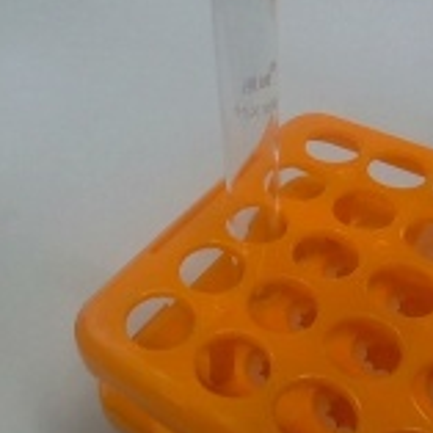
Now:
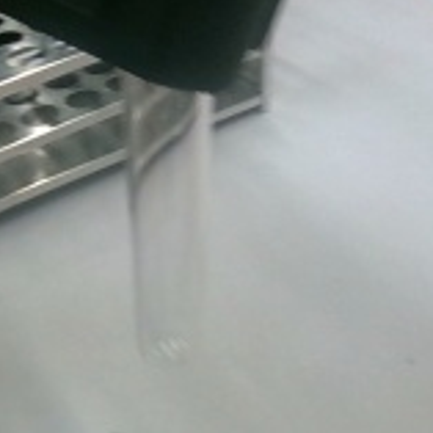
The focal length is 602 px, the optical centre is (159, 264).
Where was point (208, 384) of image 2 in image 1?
out of view
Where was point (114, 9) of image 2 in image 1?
moved
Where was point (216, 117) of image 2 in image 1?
out of view
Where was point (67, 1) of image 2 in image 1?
moved
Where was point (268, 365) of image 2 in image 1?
out of view
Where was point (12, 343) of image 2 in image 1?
out of view
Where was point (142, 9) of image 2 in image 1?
moved
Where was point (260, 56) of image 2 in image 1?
out of view
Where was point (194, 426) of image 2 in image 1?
out of view
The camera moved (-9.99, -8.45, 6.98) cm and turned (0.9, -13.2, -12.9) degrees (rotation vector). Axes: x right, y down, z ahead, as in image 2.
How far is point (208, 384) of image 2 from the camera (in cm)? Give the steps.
Match in image 1: out of view, so can't triangulate
Estimated depth ≈ 22.5 cm
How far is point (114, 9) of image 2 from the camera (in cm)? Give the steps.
Match in image 1: it moved, so can't triangulate
Estimated depth ≈ 8.0 cm
